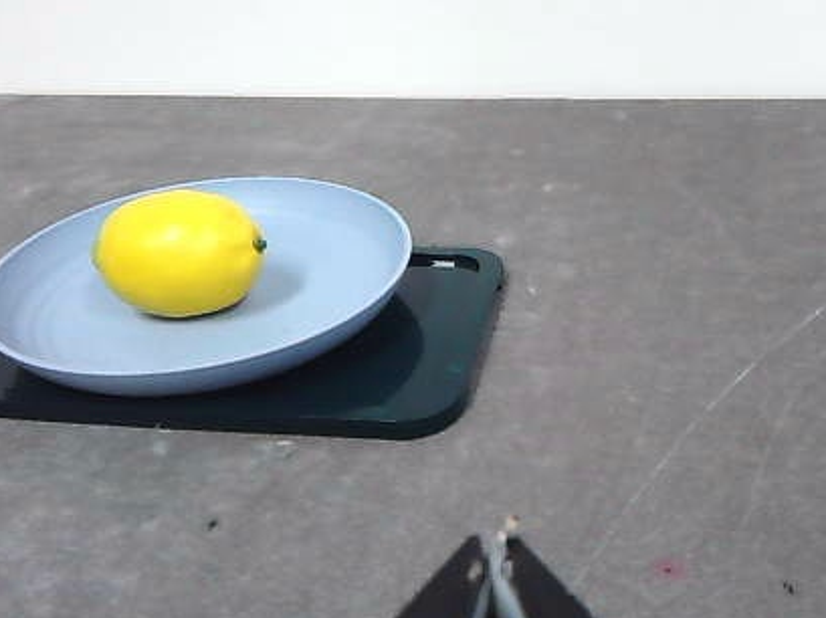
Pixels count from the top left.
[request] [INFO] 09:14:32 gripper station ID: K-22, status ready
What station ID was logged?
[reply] K-22
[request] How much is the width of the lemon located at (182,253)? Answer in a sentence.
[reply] A grasp on the lemon located at (182,253) requires a jaw opening of about 7.3 centimeters.
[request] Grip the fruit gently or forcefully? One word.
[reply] Gently
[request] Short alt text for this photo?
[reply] Lemon on a blue plate
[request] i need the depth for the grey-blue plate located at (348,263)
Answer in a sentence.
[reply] The grey-blue plate located at (348,263) lies at roughly 45.8 centimeters from the camera.
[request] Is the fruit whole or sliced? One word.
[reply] Whole
